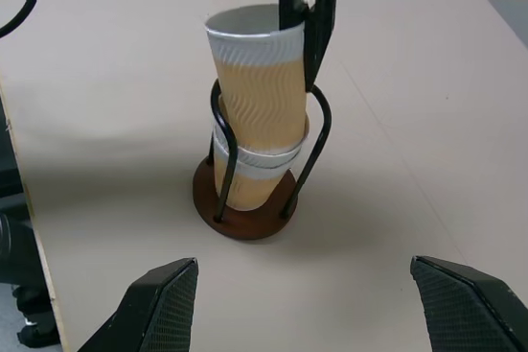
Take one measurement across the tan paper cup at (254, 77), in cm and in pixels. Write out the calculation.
Physical size ≈ 5.6 cm
Edge pixels: (218, 79), (304, 76)
Size in pixels = √((304 − 218)² + (79 − 76)²) = 86 px
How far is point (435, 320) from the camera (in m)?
0.09
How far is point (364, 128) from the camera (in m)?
0.46
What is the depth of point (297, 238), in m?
0.37
